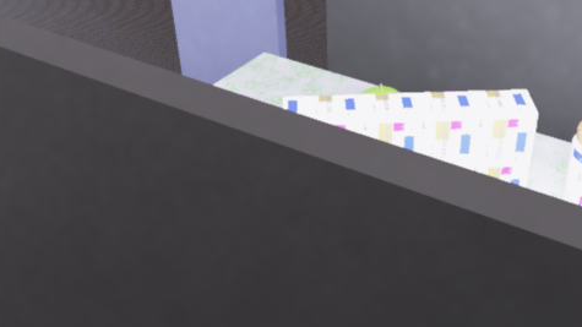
[request] Please tell me the depth of point (346, 3) as seen from the camera. Measure in m. A rough figure will do.
[reply] ~1.5m.
[request] How much is the distance from point (468, 103) to point (346, 3) (m)? A rough figure will do.
[reply] ~0.7m.
[request] Compute the depth of point (425, 82) in camera coordinates. Measure in m. A rough figure will do.
[reply] ~1.5m.
[request] dist point (191, 184) to point (559, 163) (m)? A rough figure will do.
[reply] ~0.9m.
